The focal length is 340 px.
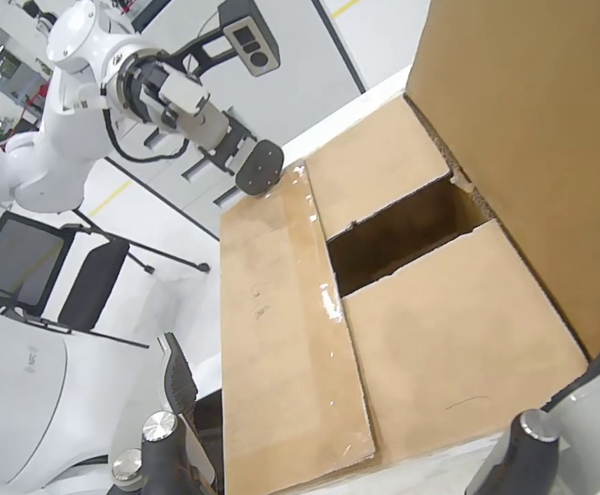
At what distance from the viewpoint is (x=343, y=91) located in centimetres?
98.5

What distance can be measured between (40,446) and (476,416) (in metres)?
0.490

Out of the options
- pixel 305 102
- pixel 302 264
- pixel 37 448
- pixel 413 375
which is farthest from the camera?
pixel 305 102

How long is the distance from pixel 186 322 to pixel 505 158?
173.1 centimetres

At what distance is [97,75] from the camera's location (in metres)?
0.380

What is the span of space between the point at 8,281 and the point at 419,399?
195.0 centimetres

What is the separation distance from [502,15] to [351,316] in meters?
0.220

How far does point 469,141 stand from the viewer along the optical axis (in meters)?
0.231

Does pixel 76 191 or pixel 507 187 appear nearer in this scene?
pixel 507 187

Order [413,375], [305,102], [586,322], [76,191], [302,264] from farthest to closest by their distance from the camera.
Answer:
[305,102] > [76,191] > [302,264] > [413,375] > [586,322]

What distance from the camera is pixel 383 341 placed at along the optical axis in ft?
0.654

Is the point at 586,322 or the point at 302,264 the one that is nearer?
the point at 586,322

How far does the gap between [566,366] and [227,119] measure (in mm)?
357

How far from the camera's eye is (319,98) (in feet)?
3.252

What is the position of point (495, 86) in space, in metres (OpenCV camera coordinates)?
(0.124, -0.103, 0.213)

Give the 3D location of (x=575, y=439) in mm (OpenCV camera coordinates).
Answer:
(57, 39, 57)

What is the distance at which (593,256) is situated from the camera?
13.9 centimetres

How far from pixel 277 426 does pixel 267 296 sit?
0.106 m

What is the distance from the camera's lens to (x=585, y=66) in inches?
6.04

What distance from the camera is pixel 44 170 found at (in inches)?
21.49

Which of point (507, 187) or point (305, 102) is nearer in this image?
point (507, 187)

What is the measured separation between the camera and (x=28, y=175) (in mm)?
552

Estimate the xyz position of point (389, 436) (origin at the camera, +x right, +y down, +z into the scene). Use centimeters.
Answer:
(4.8, 10.6, 16.9)
